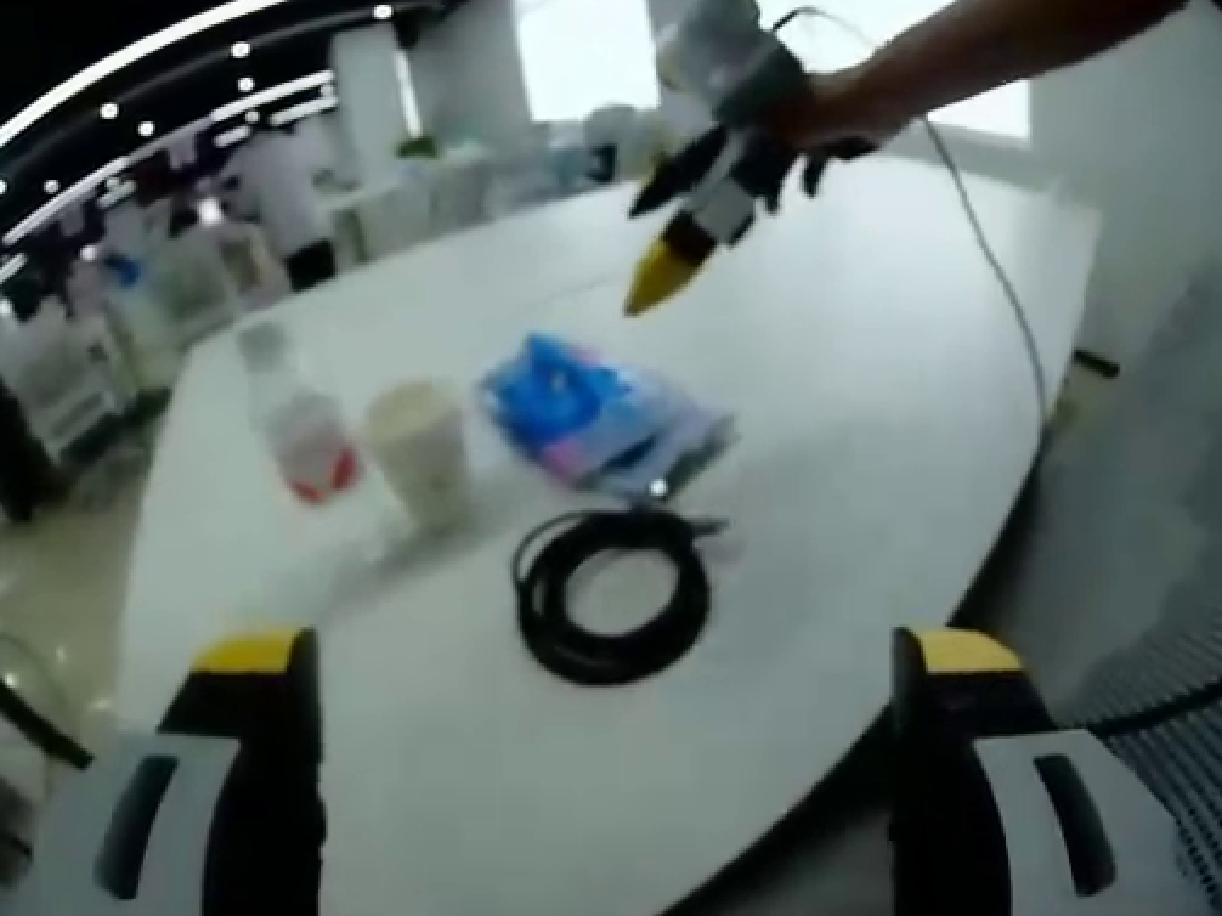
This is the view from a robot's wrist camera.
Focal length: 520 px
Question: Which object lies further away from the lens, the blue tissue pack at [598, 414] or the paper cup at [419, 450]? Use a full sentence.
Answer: Seen from the camera, of the blue tissue pack at [598, 414] and the paper cup at [419, 450] the further one is the blue tissue pack.

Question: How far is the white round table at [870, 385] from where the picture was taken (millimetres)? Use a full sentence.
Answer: From the viewpoint of this photo, the white round table at [870, 385] is 407 mm away.

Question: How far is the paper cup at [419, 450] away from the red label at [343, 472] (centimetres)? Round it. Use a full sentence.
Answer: The distance separating the paper cup at [419, 450] and the red label at [343, 472] is roughly 5 cm.

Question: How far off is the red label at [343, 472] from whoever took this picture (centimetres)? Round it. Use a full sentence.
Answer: The red label at [343, 472] is at a depth of 28 cm.

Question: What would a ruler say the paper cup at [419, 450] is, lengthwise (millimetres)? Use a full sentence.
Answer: The estimated length of the paper cup at [419, 450] is 103 mm.

